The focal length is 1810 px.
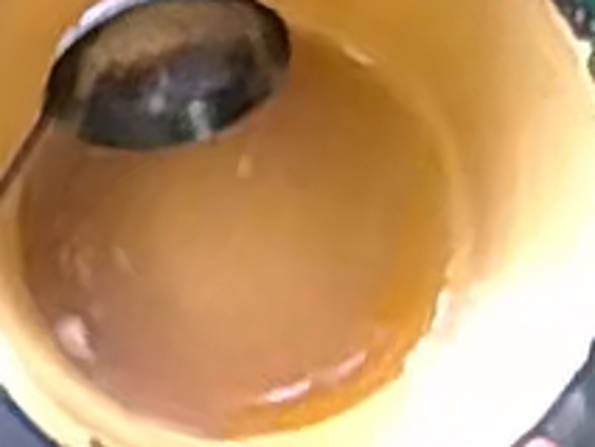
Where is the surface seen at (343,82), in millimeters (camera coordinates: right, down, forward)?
(16, -49, 638)

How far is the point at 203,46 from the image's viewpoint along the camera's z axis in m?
0.519

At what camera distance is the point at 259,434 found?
612 mm

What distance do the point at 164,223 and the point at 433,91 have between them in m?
0.105

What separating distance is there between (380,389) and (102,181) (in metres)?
0.119

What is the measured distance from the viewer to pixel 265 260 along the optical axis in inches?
25.10

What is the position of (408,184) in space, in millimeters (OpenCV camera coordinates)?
(38, -14, 637)

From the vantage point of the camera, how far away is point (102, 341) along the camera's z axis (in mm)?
621

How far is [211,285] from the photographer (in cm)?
63.6

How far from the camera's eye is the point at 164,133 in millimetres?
517

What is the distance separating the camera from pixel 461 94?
0.635 m

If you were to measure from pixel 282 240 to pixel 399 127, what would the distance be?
0.186 ft

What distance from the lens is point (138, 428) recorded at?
0.578m

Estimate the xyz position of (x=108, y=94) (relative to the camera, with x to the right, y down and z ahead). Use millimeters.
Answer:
(-54, -37, 516)

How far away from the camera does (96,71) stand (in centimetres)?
51.1
